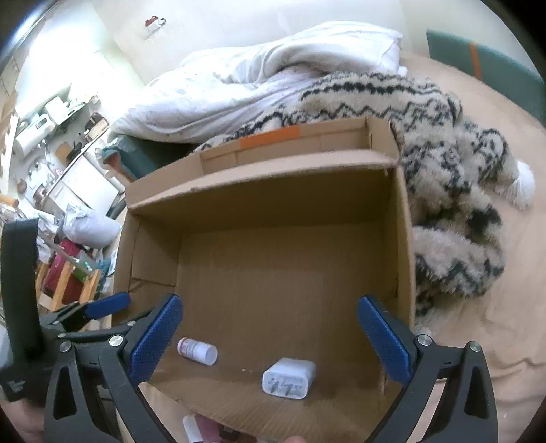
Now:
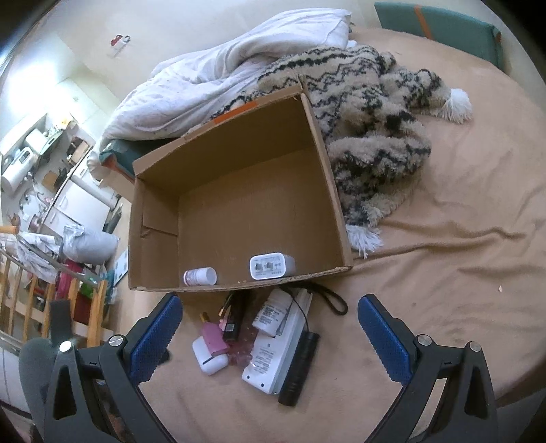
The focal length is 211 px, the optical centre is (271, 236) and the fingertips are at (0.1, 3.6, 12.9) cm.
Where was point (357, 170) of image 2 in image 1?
[423, 280]
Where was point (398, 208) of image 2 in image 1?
[448, 325]
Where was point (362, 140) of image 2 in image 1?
[439, 240]
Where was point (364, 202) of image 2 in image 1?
[417, 319]
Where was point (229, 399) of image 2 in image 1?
out of view
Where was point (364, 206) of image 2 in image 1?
[417, 326]
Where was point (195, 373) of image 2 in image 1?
out of view
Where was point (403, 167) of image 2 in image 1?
[474, 288]
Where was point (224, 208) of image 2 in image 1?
[238, 274]
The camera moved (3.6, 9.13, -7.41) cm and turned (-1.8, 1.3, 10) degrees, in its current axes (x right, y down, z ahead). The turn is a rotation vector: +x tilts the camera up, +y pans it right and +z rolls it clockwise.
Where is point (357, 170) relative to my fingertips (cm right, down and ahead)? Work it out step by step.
Match in image 1: (423, 280)
Lens distortion: too large to triangulate
Depth ≈ 23.3 cm
Right of the camera ≈ 10.5 cm
Down from the camera ≈ -8.1 cm
From the fingertips = (right, down, depth) − fingertips = (10.5, -8.1, 23.3) − (0.1, 3.6, 12.9) = (10.4, -11.7, 10.4) cm
Between the fingers? no
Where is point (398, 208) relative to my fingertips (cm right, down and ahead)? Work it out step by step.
Match in image 1: (448, 325)
Lens distortion: too large to triangulate
Depth ≈ 22.8 cm
Right of the camera ≈ 15.9 cm
Down from the camera ≈ -3.6 cm
From the fingertips = (right, down, depth) − fingertips = (15.9, -3.6, 22.8) − (0.1, 3.6, 12.9) = (15.8, -7.2, 9.9) cm
Between the fingers? no
